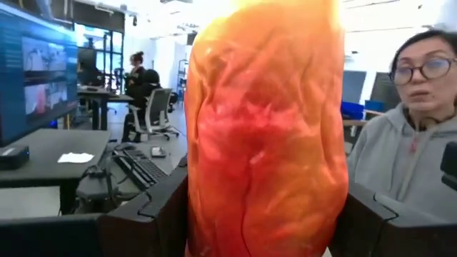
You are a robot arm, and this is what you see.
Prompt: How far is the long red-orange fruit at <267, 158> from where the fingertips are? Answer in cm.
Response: 4.7

